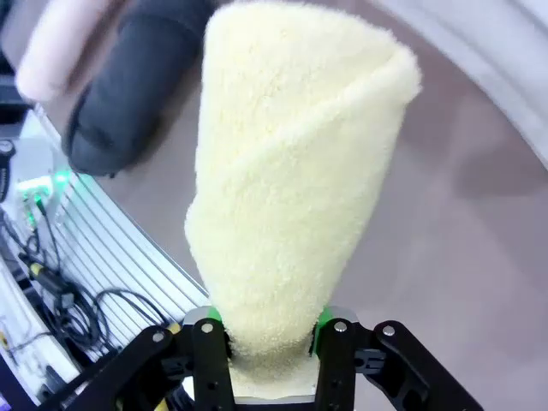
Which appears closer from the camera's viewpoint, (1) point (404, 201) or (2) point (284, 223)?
(2) point (284, 223)

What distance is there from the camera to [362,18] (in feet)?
0.720

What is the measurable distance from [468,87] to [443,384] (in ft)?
0.747

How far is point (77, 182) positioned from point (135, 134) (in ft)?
1.227

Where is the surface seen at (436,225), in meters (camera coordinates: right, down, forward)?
(0.135, 0.012, 0.235)

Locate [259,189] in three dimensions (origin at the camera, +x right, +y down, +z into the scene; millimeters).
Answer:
(-5, -7, 94)

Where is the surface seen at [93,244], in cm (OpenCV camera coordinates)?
(-35.6, 6.4, 53.8)

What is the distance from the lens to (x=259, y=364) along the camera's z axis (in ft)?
0.411

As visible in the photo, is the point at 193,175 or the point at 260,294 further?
the point at 193,175

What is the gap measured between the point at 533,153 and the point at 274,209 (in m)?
0.250

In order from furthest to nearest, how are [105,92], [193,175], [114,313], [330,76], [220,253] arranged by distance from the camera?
[114,313]
[193,175]
[105,92]
[220,253]
[330,76]

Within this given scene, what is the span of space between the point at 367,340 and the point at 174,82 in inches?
9.88

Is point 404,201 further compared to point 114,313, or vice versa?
point 114,313

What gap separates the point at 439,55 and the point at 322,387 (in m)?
0.251

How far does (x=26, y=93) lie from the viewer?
0.880 ft

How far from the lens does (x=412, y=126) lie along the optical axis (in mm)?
227

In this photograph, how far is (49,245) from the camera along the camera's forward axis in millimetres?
584

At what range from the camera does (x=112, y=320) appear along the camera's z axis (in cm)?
56.0

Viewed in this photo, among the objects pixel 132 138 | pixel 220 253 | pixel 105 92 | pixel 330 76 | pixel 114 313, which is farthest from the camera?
pixel 114 313

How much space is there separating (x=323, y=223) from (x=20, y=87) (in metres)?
0.402

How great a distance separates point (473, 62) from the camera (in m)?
0.189

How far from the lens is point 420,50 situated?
0.211 metres

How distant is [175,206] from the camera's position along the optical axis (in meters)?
0.300
